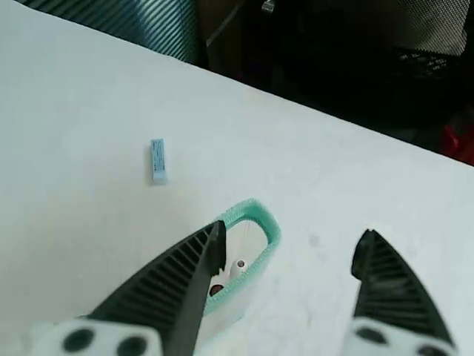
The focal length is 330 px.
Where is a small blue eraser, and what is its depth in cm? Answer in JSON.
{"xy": [160, 177], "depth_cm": 41.1}
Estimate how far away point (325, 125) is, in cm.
46.5
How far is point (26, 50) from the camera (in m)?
0.514
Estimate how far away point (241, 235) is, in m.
0.384
